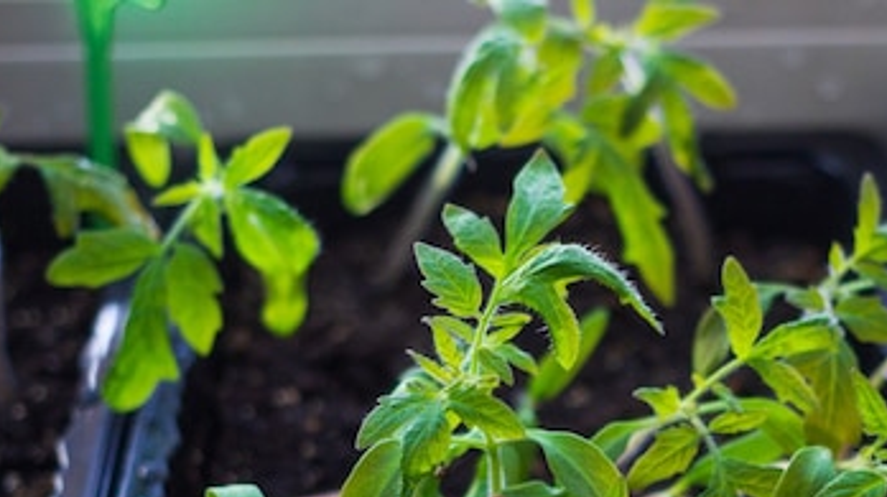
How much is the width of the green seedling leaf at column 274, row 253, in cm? Best guess: 1.5 centimeters.
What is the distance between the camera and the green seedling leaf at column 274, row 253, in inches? Around 26.5 inches.
